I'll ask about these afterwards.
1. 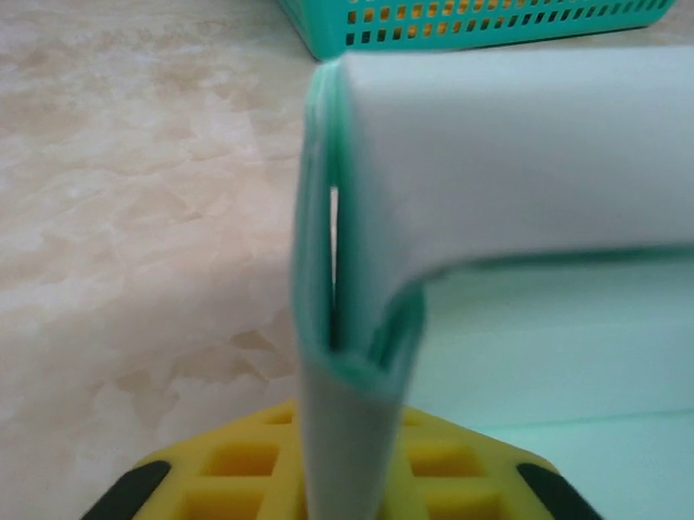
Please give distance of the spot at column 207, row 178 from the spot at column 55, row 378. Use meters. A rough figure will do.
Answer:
0.11m.
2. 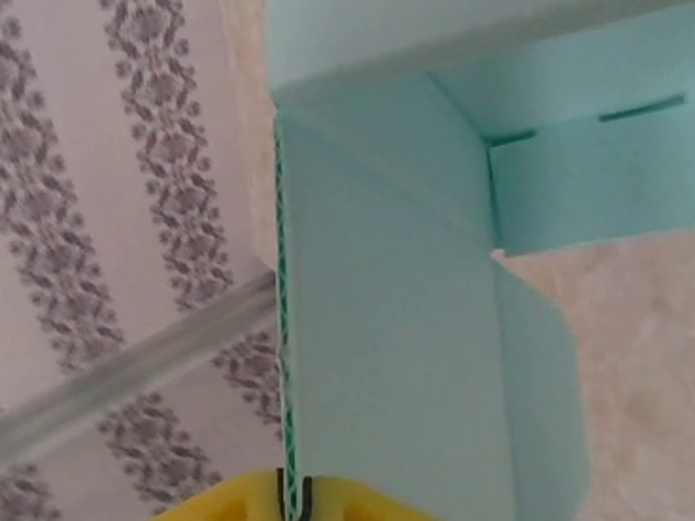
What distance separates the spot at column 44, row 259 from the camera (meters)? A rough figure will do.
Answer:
0.64m.
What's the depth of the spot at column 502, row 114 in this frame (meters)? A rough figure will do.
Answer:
0.22m.
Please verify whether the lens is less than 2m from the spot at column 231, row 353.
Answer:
Yes.
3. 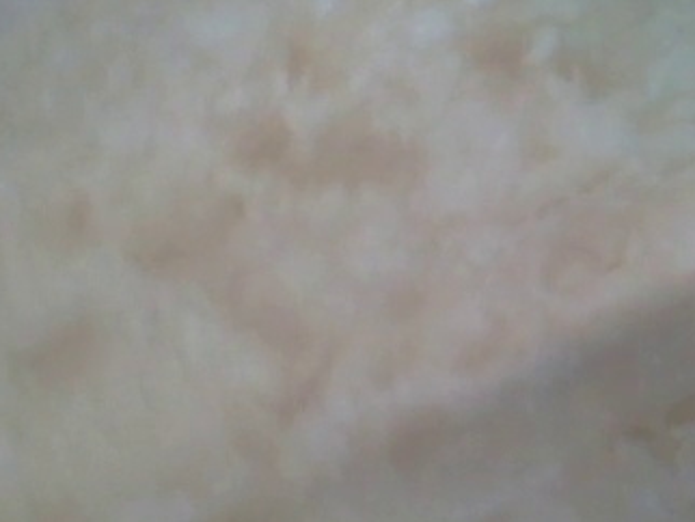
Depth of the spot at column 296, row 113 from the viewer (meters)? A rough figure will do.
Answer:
0.47m.
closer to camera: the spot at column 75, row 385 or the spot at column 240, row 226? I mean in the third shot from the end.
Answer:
The spot at column 75, row 385.
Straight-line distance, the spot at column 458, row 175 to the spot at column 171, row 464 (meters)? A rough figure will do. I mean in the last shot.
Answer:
0.19m.
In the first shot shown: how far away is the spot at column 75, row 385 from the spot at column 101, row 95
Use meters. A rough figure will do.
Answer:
0.20m.
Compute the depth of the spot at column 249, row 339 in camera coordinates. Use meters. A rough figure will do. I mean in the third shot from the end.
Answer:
0.14m.
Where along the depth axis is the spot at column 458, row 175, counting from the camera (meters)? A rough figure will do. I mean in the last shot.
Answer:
0.41m.
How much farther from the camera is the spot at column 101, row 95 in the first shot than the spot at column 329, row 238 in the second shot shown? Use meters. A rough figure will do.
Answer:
0.13m.
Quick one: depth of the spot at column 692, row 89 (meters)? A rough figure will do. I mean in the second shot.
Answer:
0.21m.
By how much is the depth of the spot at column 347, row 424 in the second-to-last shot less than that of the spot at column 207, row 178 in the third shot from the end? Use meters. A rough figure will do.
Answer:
0.08m.
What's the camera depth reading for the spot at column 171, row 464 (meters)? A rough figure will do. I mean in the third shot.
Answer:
0.38m.
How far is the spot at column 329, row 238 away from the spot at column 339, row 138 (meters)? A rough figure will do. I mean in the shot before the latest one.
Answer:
0.02m.
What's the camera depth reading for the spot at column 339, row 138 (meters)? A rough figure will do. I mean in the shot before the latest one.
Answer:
0.13m.
